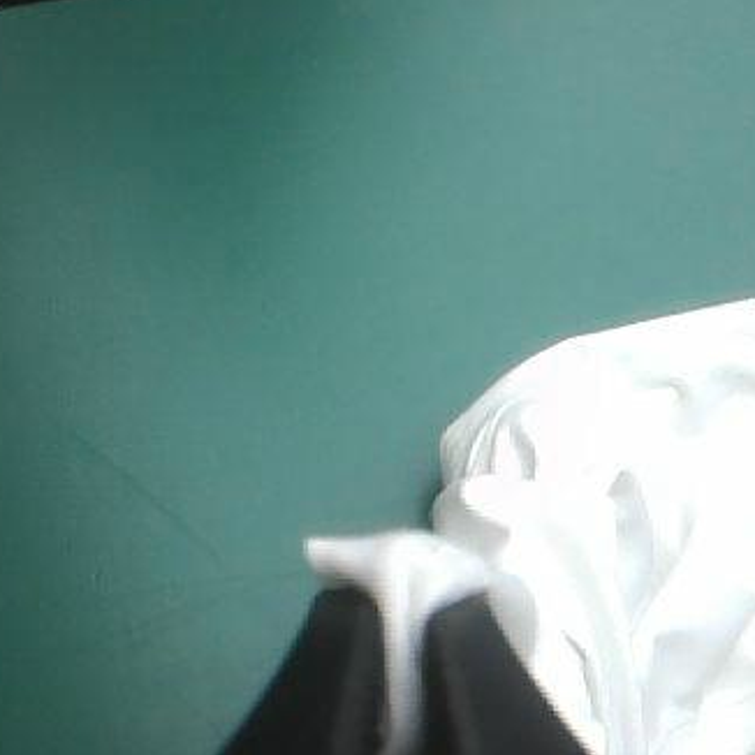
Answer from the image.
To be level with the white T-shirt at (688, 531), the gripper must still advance 28 centimetres.
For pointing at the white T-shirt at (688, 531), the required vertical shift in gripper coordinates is down.
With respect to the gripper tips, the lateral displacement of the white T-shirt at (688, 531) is 11 centimetres right.
